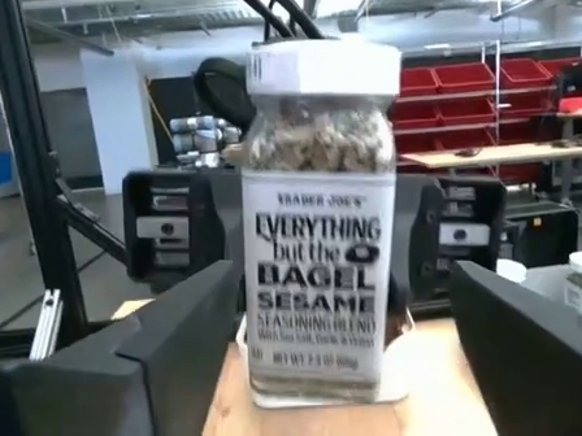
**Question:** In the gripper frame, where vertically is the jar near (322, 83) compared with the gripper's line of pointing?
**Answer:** up by 1.9 inches

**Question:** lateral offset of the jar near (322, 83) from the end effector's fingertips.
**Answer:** left by 0.2 inches

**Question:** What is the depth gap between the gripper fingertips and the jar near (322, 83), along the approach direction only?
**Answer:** 0.5 inches

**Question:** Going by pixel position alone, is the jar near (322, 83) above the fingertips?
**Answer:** yes

